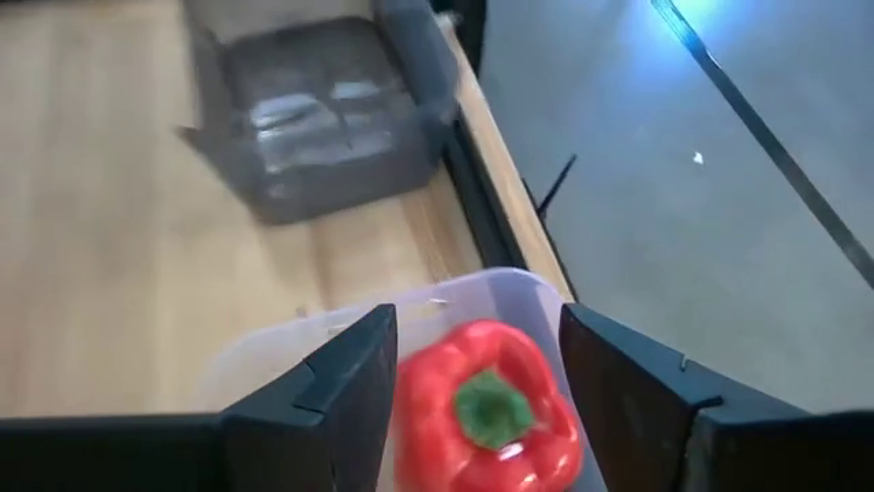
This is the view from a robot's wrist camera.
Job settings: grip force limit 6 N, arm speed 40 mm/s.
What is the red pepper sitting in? A clear plastic container
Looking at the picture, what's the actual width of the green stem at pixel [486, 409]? roughly 2.6 centimeters
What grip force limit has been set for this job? 6 N
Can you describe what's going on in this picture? Two dark gripper jaws reach in over a clear plastic container that holds a red bell pepper. The container sits on a light wooden table, with an empty-looking dark grey bin farther back. Beyond the table edge there is a grey floor with a dark line across it.
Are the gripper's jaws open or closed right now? The gripper is open, with a clear gap between its two jaws.
